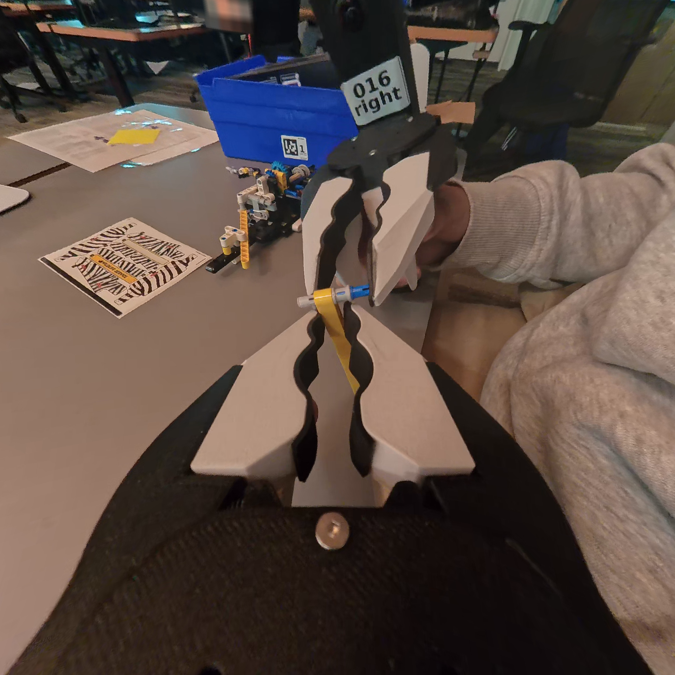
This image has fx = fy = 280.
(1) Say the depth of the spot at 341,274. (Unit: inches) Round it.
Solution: 7
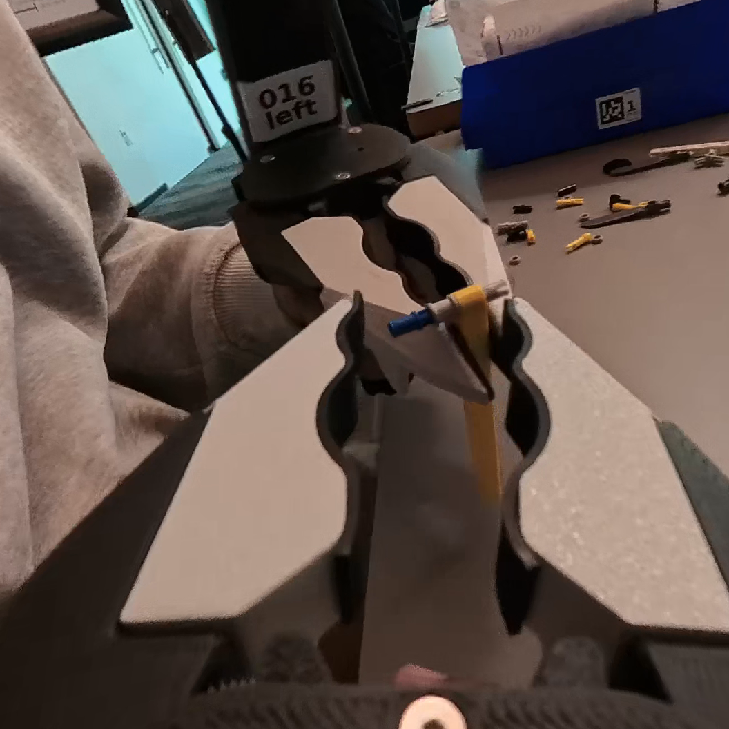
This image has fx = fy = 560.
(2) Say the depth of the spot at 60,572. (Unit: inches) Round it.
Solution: 3
